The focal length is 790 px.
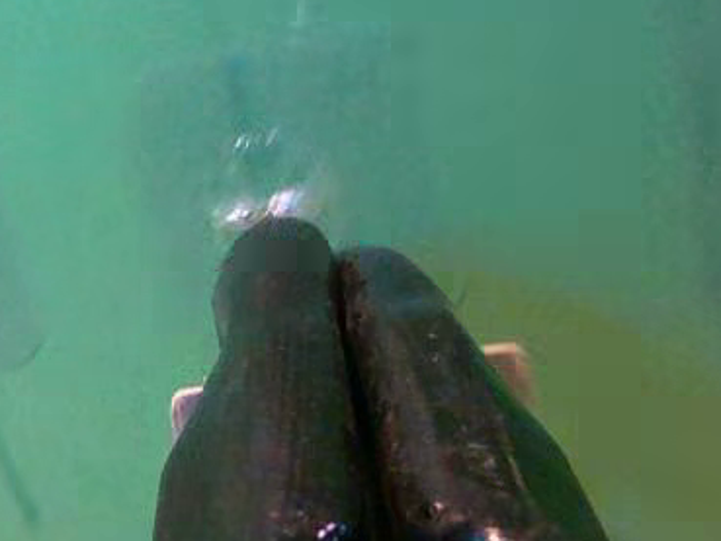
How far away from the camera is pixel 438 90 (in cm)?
13.6

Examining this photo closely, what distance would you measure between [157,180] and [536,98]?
0.245 ft

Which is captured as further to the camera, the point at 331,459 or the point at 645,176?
the point at 645,176

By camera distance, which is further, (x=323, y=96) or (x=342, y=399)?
(x=323, y=96)

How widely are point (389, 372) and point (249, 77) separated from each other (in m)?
0.09

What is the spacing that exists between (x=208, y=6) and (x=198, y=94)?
0.66 inches

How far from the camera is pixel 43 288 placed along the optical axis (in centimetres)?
17.3

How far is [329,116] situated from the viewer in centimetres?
14.2

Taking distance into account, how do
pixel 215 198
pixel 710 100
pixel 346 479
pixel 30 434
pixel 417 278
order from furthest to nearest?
pixel 30 434, pixel 215 198, pixel 710 100, pixel 417 278, pixel 346 479

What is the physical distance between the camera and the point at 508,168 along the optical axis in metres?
0.14

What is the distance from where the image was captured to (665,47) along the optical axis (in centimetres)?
12.7

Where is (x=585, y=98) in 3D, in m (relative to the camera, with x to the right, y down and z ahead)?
(0.036, -0.028, 0.133)

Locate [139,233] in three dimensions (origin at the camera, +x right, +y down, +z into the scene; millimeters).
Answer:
(-46, -8, 162)

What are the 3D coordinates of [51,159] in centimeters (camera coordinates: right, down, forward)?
(-6.5, -2.3, 16.0)

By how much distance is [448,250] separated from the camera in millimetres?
146

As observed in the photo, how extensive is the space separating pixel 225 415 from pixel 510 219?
0.09 metres

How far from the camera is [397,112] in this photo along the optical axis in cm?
13.9

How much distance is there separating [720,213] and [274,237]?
8.0cm

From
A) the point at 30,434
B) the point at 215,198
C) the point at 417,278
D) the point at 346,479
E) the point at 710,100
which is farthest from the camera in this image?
the point at 30,434

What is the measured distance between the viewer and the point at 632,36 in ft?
0.42

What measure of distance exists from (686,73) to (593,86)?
0.045 feet

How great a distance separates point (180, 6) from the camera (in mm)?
141

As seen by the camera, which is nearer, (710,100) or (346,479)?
(346,479)
